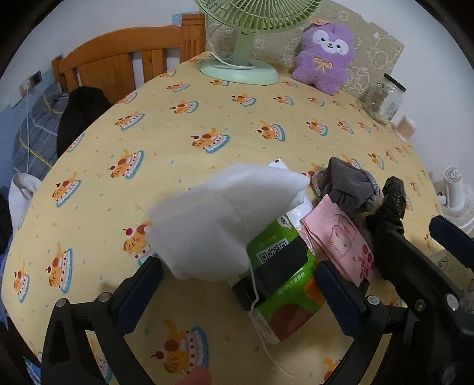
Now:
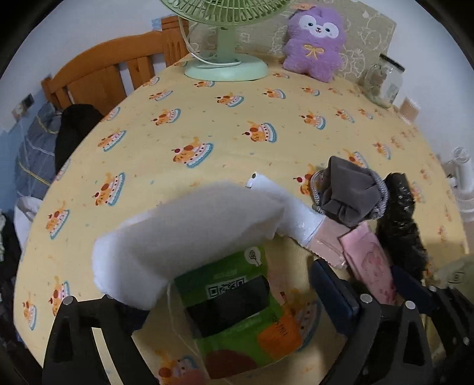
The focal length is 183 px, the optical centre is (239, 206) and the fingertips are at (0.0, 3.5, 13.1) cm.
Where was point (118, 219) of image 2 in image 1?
[137, 192]
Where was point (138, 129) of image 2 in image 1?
[157, 114]
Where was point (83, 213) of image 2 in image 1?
[96, 184]
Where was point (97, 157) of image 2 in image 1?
[114, 134]
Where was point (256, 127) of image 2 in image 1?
[268, 127]
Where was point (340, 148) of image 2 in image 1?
[339, 154]
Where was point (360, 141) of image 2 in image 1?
[358, 150]
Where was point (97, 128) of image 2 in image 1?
[113, 109]
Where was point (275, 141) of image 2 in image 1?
[283, 140]
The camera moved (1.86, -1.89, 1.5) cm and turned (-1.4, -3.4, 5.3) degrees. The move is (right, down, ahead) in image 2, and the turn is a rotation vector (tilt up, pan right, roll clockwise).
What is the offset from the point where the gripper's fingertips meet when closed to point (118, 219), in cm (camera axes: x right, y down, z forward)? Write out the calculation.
In image 1: (137, 192)
Lens distortion: too large to triangulate
Depth ≈ 12.4 cm
Right of the camera ≈ -9.7 cm
Down from the camera ≈ 1.0 cm
From the fingertips = (right, down, depth) - fingertips = (-9.7, 1.0, 12.4) - (0.0, 3.5, 13.1) = (-9.7, -2.5, -0.7) cm
Between the fingers? no
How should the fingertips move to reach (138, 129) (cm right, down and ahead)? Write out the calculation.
In image 1: (157, 114)
Lens distortion: too large to triangulate
Depth ≈ 18.0 cm
Right of the camera ≈ -12.1 cm
Down from the camera ≈ -9.3 cm
From the fingertips = (right, down, depth) - fingertips = (-12.1, -9.3, 18.0) - (0.0, 3.5, 13.1) = (-12.1, -12.8, 4.9) cm
Between the fingers? no
